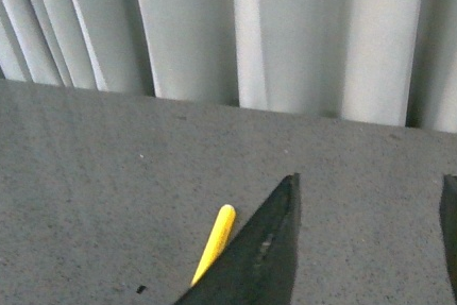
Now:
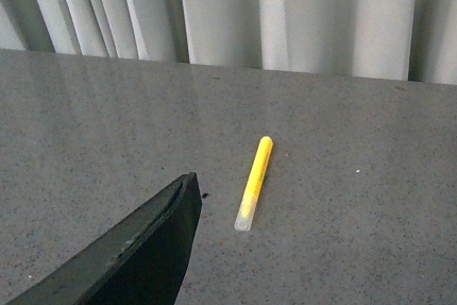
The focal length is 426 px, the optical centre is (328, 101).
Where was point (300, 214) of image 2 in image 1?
out of view
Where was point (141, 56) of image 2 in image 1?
[100, 87]
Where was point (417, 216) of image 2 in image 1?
out of view
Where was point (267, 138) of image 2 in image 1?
[229, 207]
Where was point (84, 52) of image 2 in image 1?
[35, 79]
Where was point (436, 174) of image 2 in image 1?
[433, 264]
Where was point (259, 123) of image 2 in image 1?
[224, 182]
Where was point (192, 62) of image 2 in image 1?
[158, 95]
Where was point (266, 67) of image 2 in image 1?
[242, 104]
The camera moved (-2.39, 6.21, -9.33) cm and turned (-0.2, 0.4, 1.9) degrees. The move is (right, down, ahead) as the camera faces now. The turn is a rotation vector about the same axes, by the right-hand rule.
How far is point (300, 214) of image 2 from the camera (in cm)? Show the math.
Same point in image 1: out of view, so can't triangulate
Depth ≈ 42.2 cm
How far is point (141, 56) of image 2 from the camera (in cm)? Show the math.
Same point in image 1: (100, 87)
Lens distortion: small
Corrected for the turn = (100, 87) rotated by (0.2, -0.4, -1.9) degrees = (96, 93)
Parallax in x = 96 - 141 = -45 px
Pixels from centre = 96 - 328 = -232 px
Depth = (focal length * move right - pixels from centre * move ahead) / parallax = (426 * (-2.39) - (-232) * (-9.33)) / (-45) = (-1018.14 - 2164.56) / (-45) = -3182.7 / (-45) = 70.7 cm
